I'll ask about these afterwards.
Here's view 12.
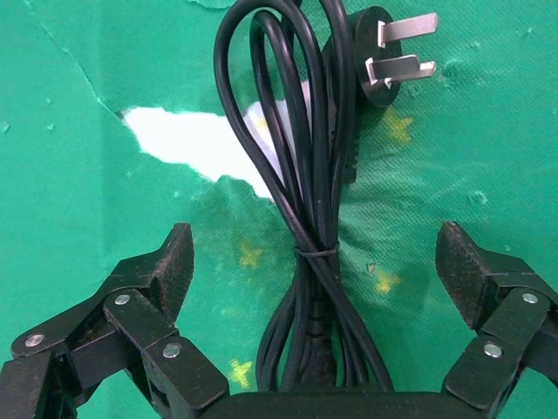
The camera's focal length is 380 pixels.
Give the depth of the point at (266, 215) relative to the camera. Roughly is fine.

7 inches.

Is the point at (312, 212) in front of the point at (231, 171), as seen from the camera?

Yes.

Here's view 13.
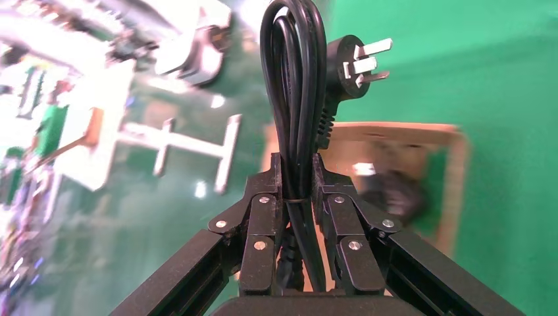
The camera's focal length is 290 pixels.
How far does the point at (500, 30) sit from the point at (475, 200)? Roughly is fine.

7 inches.

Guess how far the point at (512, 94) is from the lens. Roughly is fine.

11 inches.

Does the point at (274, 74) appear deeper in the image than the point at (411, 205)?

No.

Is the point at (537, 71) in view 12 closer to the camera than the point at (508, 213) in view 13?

Yes.

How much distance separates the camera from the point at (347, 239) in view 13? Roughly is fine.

4 inches.

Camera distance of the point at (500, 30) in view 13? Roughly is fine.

11 inches.

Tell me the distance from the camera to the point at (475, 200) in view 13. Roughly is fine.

11 inches.

